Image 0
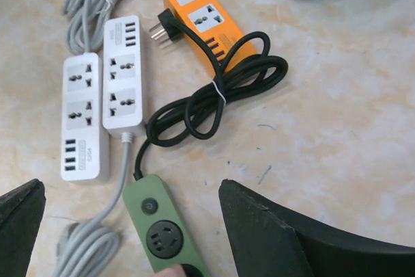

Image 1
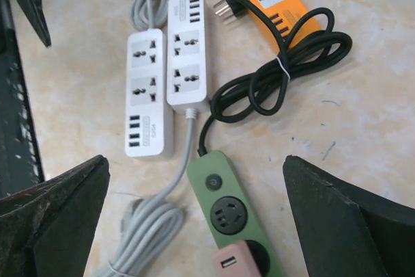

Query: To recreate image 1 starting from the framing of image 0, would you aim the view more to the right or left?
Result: left
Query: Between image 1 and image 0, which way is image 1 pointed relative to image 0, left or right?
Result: left
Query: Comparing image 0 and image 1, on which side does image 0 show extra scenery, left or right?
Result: right
